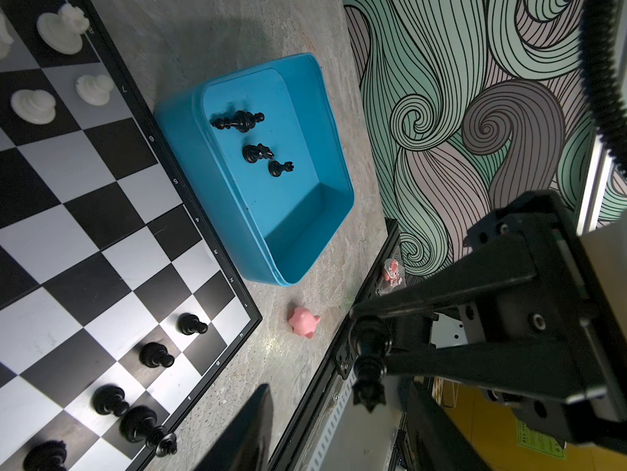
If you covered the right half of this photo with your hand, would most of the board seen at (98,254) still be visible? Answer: yes
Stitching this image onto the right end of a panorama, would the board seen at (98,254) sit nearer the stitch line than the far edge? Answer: yes
